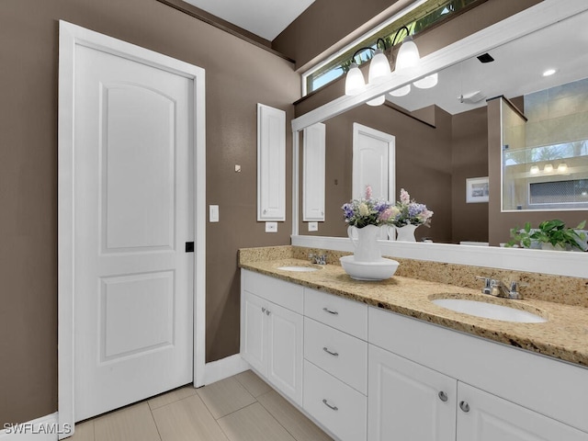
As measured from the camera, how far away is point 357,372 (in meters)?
1.25

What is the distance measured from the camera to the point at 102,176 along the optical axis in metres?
1.69

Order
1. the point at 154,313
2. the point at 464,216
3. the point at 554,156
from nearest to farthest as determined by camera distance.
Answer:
the point at 554,156
the point at 464,216
the point at 154,313

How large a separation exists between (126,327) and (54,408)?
0.49 meters

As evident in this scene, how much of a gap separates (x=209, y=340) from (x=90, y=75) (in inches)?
72.8

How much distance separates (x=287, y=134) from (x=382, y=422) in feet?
6.86

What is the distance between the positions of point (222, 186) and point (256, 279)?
28.6 inches

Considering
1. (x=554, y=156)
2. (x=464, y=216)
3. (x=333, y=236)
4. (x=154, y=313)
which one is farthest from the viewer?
(x=333, y=236)

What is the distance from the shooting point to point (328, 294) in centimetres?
142

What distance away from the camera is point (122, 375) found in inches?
69.1

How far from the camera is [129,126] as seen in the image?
5.82 ft

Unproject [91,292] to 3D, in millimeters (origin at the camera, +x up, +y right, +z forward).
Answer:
(-419, -1178, 1658)

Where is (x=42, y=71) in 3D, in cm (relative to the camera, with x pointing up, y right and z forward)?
(79, -132, 150)

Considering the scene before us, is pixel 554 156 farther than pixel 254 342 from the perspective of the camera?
No

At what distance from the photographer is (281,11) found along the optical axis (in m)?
2.36

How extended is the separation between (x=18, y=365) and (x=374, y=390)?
68.8 inches

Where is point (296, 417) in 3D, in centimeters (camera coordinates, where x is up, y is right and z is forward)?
(-118, 1, 171)

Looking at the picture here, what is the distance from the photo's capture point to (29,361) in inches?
58.0

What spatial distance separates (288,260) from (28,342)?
5.37ft

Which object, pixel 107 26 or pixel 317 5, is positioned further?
pixel 317 5

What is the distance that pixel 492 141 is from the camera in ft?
4.35

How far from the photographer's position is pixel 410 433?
105cm

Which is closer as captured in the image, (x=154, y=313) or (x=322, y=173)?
(x=154, y=313)
